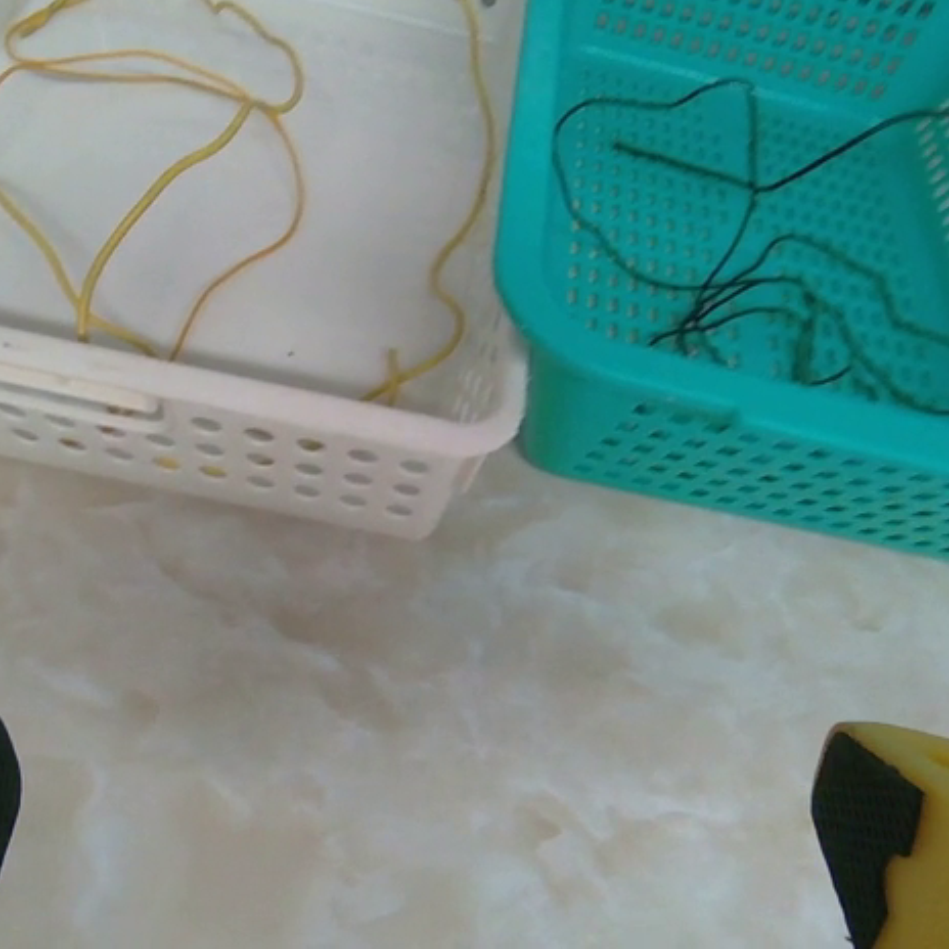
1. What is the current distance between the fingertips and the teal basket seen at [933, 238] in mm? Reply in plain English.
About 424 mm.
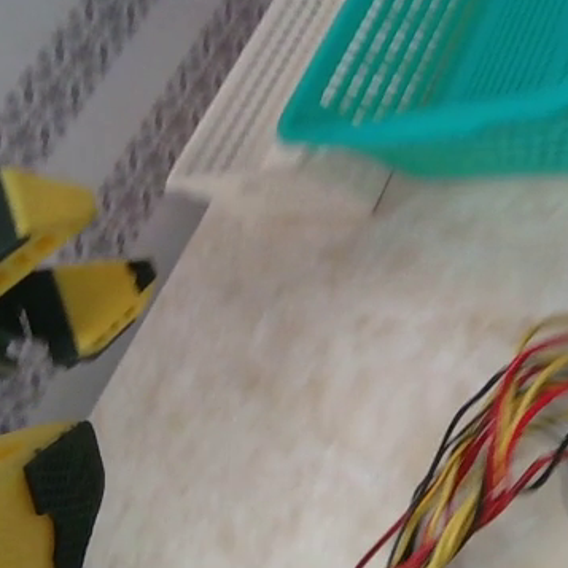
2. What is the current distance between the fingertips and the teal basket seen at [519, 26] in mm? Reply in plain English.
About 441 mm.
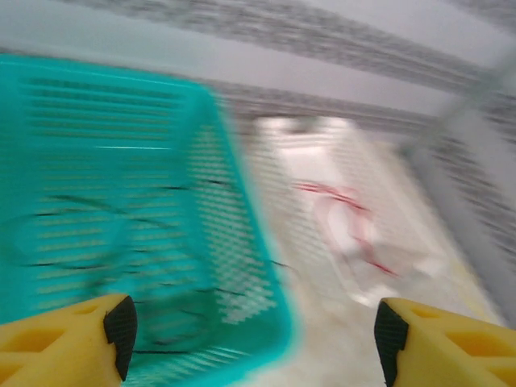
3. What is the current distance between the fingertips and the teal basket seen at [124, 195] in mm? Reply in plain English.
About 351 mm.
